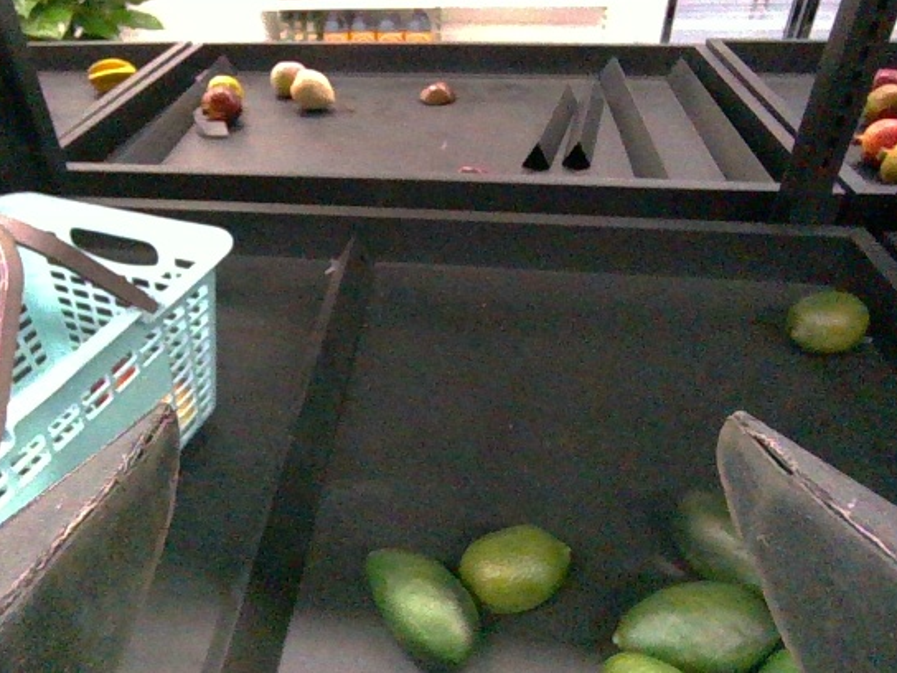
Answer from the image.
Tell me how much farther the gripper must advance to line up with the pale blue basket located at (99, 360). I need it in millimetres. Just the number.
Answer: 267
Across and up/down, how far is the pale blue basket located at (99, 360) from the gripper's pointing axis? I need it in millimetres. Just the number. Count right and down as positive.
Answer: [-201, 186]
